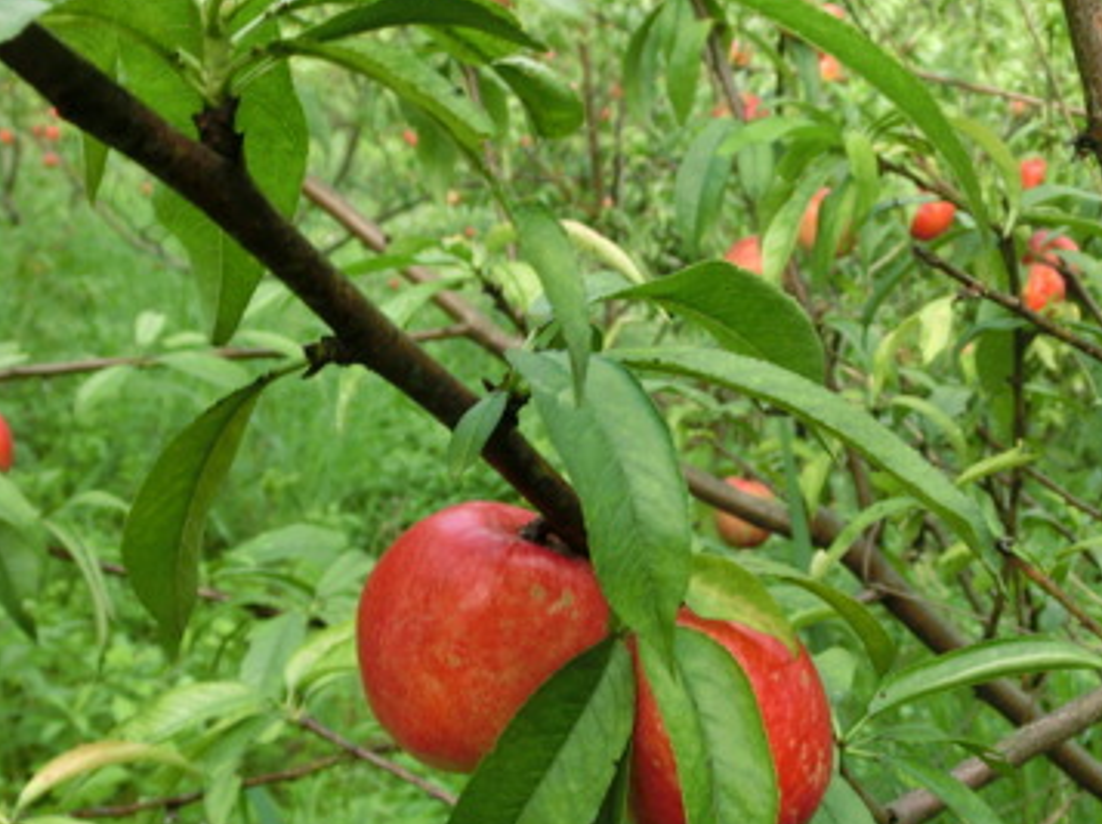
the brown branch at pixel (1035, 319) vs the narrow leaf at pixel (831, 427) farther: brown branch
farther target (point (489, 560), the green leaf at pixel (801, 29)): point (489, 560)
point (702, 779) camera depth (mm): 539
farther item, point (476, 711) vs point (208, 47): point (476, 711)
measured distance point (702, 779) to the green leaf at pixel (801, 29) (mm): 183
